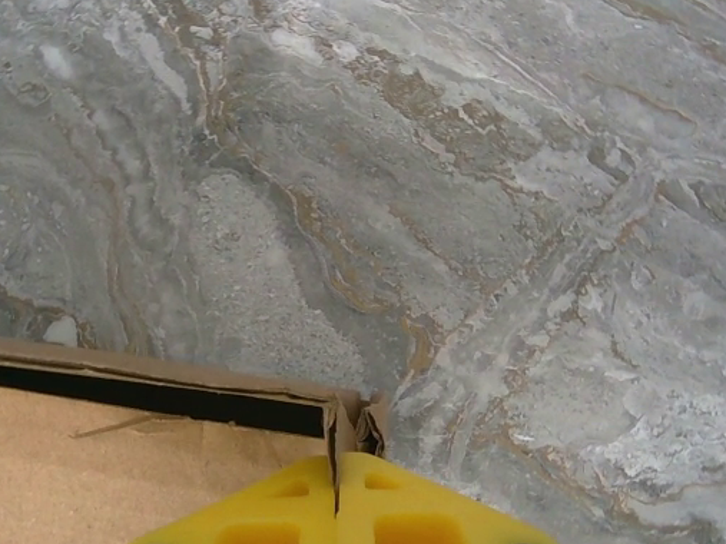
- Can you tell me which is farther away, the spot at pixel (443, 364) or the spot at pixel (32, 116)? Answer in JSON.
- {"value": "spot at pixel (32, 116)"}
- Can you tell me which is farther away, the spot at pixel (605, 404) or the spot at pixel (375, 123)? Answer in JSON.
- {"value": "spot at pixel (375, 123)"}
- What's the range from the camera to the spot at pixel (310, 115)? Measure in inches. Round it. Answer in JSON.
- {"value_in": 13}
